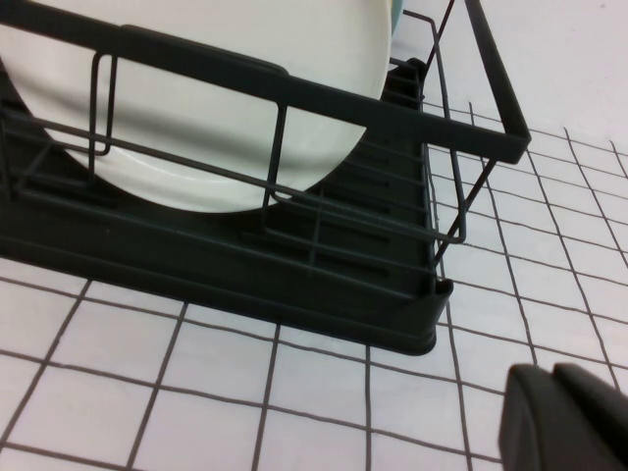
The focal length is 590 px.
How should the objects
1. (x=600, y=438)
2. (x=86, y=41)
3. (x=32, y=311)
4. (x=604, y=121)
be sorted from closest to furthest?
(x=600, y=438), (x=86, y=41), (x=32, y=311), (x=604, y=121)

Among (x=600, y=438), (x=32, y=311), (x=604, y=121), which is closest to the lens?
(x=600, y=438)

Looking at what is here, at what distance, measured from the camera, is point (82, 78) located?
0.330m

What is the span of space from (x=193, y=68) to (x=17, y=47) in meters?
0.135

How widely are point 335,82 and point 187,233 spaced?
11.9cm

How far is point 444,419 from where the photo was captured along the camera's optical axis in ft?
1.042

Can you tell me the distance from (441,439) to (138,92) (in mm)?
252

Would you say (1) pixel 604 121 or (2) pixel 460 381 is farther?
(1) pixel 604 121

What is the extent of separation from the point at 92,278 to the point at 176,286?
0.046m

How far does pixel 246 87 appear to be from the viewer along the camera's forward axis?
0.250 m

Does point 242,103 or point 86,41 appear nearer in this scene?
point 86,41

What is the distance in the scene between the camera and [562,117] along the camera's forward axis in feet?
1.987

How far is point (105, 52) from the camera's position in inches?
9.35

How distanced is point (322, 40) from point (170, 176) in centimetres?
11.7

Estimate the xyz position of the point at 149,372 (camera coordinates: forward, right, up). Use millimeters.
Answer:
(294, -77, -64)

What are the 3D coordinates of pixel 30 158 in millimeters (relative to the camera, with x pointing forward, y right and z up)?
(356, -164, 50)

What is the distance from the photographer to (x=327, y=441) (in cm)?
29.1

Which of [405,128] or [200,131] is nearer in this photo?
[405,128]

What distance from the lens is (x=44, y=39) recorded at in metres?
0.323

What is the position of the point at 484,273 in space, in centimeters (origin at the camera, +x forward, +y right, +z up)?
(41.5, 12.4, -2.2)

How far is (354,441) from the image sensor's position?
0.295 meters

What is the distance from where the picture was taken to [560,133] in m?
0.603

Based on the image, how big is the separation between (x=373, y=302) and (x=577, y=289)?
0.586 feet
